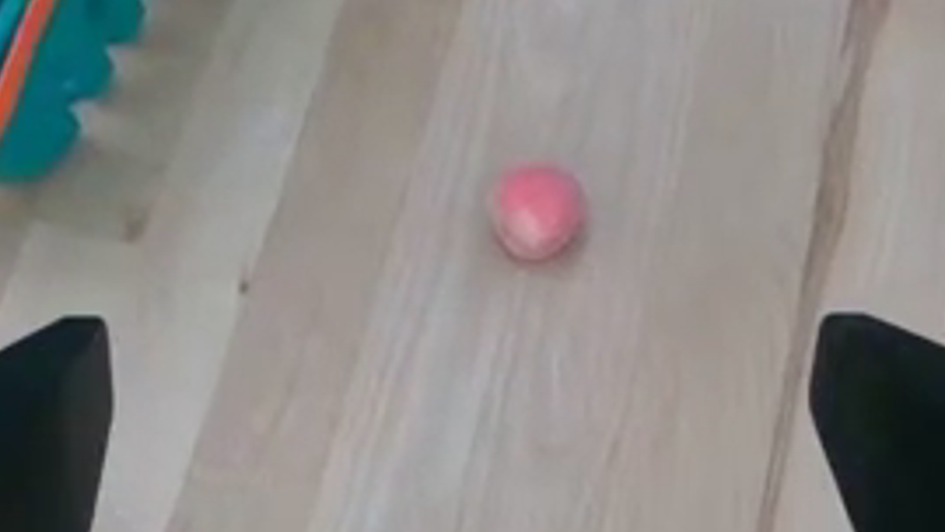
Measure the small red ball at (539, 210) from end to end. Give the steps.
Physical span ≈ 3.2 cm
Endpoints: (539, 166), (539, 260)
Span in pixels = 260 - 166 = 94 px
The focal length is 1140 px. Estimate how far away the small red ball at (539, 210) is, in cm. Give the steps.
Distance from the camera = focal length · physical span / span in pixels = 1140 · 3.2 / 94 = 38.8 cm
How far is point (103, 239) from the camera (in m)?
0.432
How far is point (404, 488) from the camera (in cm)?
38.1
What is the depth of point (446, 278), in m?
0.403
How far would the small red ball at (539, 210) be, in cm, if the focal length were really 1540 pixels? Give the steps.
Distance from the camera = focal length · physical span / span in pixels = 1540 · 3.2 / 94 = 52.4 cm
